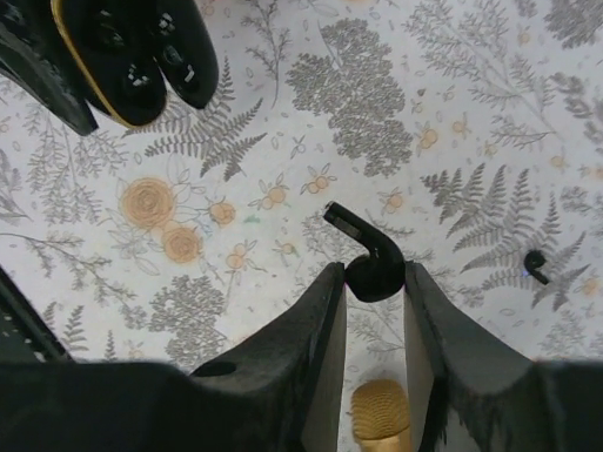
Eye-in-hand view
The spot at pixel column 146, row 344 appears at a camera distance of 41.2 cm.
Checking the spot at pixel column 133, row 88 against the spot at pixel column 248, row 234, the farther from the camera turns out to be the spot at pixel column 248, row 234.
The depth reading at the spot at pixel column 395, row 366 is 40.2 cm.
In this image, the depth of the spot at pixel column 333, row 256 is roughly 40.6 cm.
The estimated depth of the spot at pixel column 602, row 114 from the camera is 39.4 cm.
